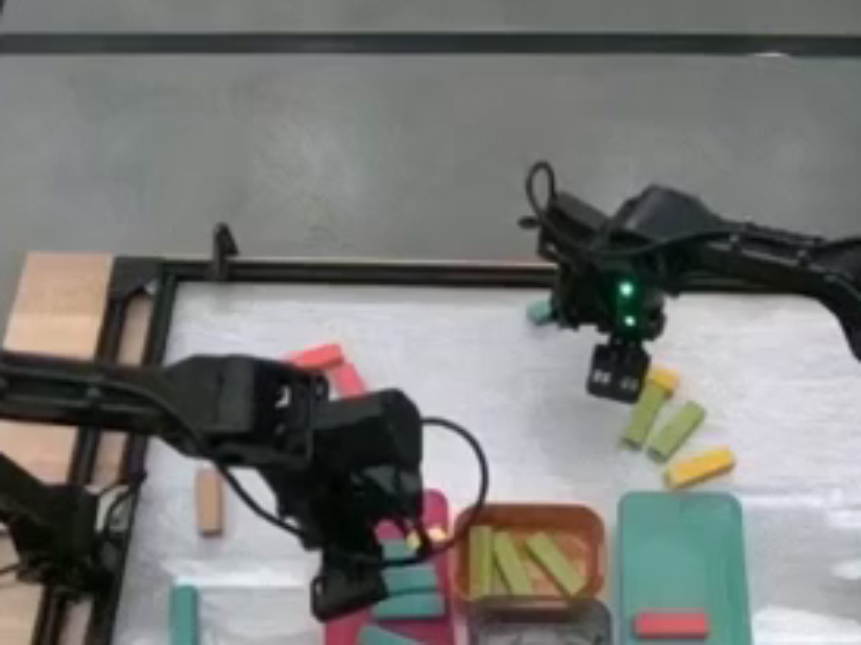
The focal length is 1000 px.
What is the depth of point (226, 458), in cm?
70.9
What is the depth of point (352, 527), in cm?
82.1
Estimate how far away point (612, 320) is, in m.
1.020
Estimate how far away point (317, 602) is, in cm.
77.7
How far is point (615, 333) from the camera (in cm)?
103.7
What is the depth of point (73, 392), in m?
0.678
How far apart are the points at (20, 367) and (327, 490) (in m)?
0.237
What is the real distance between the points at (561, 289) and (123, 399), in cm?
48.8
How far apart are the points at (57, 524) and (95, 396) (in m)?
0.274
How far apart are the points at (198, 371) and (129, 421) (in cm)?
5.8
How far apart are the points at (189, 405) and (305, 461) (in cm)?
9.0
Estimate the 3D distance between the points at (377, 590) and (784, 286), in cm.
40.8
